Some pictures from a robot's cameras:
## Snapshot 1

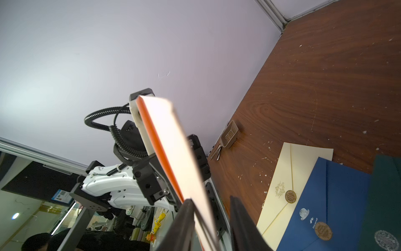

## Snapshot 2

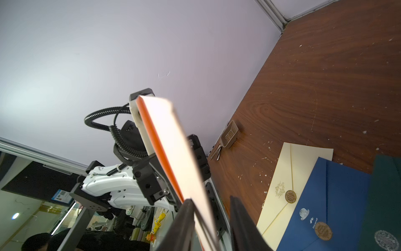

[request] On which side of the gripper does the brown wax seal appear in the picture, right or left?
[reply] right
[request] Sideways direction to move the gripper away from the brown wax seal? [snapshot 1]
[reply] left
